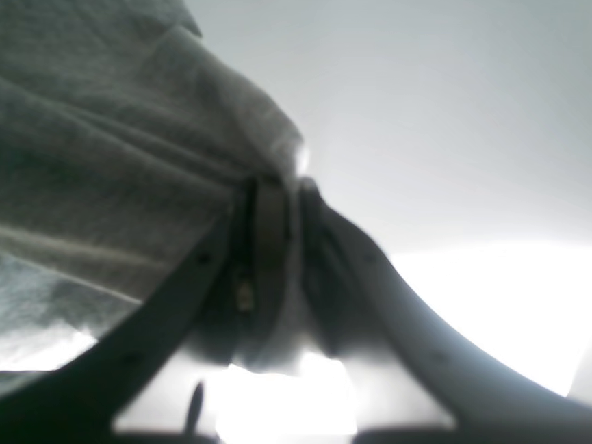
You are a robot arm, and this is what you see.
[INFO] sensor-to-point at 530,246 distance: 37.7 centimetres.
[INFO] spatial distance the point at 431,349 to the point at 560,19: 41.4 centimetres.
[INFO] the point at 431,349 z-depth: 6.1 centimetres.
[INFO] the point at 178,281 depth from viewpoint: 7.7 centimetres.
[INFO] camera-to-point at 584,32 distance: 36.0 centimetres.
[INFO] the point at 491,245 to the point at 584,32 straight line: 22.2 centimetres.
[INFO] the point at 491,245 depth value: 35.7 centimetres.
